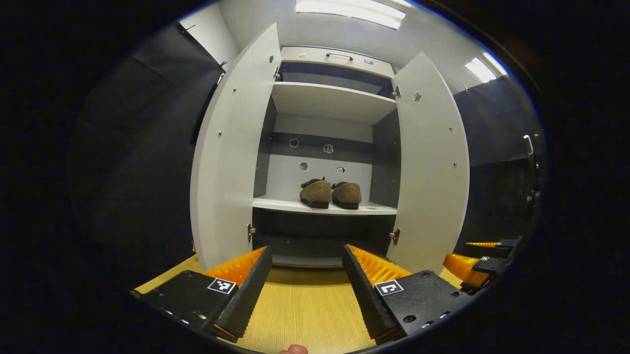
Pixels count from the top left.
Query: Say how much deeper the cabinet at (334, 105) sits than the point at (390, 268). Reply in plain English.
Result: Depth-wise, the cabinet at (334, 105) exceeds the point at (390, 268) by 0.473 m.
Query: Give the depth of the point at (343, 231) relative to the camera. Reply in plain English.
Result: In camera coordinates, the point at (343, 231) has a depth of 0.712 m.
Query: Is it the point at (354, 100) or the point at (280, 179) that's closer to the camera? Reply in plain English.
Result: Between the point at (354, 100) and the point at (280, 179), the one more in the foreground is the point at (354, 100).
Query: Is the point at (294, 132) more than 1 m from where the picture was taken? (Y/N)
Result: N.
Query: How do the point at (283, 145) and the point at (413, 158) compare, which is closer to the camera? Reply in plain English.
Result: Between the point at (283, 145) and the point at (413, 158), the one that comes first in depth is the point at (413, 158).
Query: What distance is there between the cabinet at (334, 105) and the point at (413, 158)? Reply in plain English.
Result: The distance of the cabinet at (334, 105) from the point at (413, 158) is about 0.378 m.
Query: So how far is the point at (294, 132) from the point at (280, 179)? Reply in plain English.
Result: The direct distance between the point at (294, 132) and the point at (280, 179) works out to 0.248 m.
